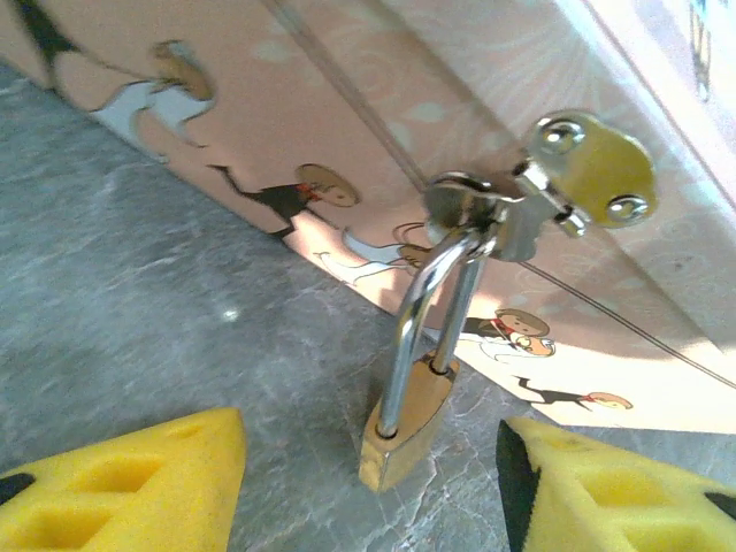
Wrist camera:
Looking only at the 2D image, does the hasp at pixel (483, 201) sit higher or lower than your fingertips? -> higher
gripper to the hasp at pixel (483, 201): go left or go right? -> right
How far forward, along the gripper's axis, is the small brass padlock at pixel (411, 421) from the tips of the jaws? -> approx. 0.009 metres
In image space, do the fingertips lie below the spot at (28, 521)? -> no
